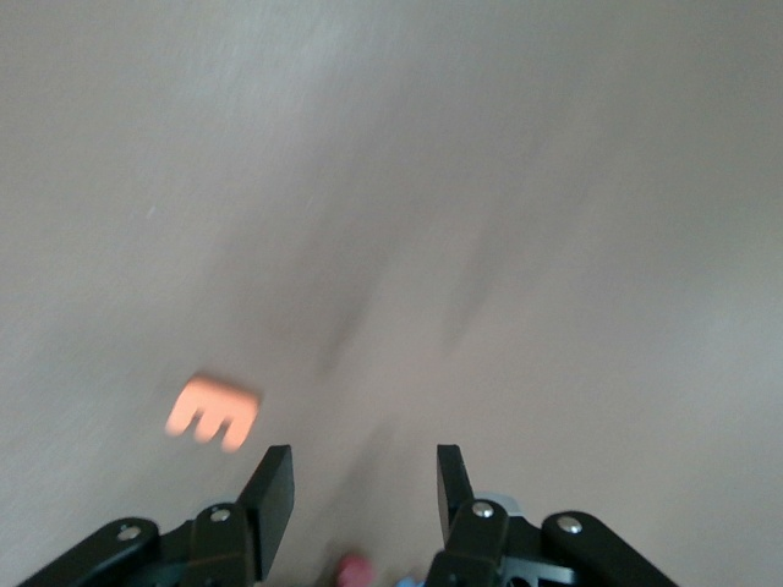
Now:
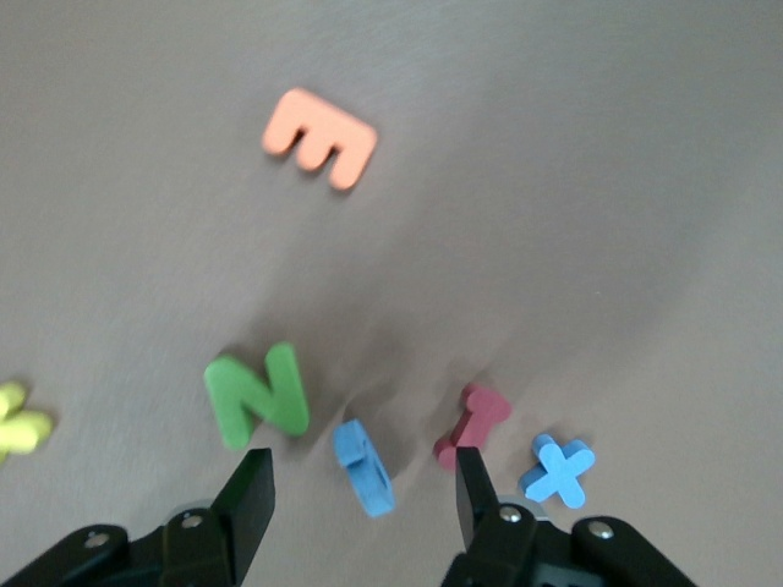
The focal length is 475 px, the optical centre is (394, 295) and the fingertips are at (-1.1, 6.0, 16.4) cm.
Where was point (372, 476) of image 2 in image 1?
out of view
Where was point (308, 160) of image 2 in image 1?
[204, 435]
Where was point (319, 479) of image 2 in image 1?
out of view
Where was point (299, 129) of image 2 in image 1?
[196, 412]
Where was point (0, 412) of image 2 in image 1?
out of view
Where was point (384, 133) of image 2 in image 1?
[264, 397]
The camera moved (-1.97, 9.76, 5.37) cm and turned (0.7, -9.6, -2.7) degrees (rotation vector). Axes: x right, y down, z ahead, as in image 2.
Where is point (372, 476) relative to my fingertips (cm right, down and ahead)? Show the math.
Match in image 1: out of view, so can't triangulate
Depth ~ 16.5 cm
Right of the camera = (x - centre x) * depth / focal length = (372 - 394) * 16.5 / 475 = -0.8 cm
Down from the camera = (y - centre y) * depth / focal length = (476 - 295) * 16.5 / 475 = 6.3 cm
From the fingertips = (right, down, depth) - fingertips = (-0.8, 6.3, 16.5) - (-1.1, 6.0, 16.4) = (0.3, 0.3, 0.1) cm
If I closed now, would that point be between the fingertips? yes
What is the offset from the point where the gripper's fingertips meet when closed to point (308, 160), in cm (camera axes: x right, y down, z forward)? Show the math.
Match in image 1: (204, 435)
Lens distortion: small
With the camera's turn undone = (204, 435) rotated by (-0.7, 9.6, 2.7) degrees = (285, 427)
Disparity in y = 427 - 160 = 267 px
Pixels from centre = 427 - 295 = 132 px
Depth = (focal length * move down - pixels from centre * move ahead) / disparity = (475 * 9.76 - 132 * 5.37) / 267 = (4636 - 708.84) / 267 = 3927.16 / 267 = 14.7 cm
Right of the camera = (x - centre x) * depth / focal length = (308 - 394) * 14.7 / 475 = -2.7 cm
Down from the camera = (y - centre y) * depth / focal length = (160 - 295) * 14.7 / 475 = -4.2 cm
From the fingertips = (right, down, depth) - fingertips = (-2.7, -4.2, 14.7) - (-1.1, 6.0, 16.4) = (-1.6, -10.2, -1.7) cm
If I closed now, would that point be between the fingertips? no
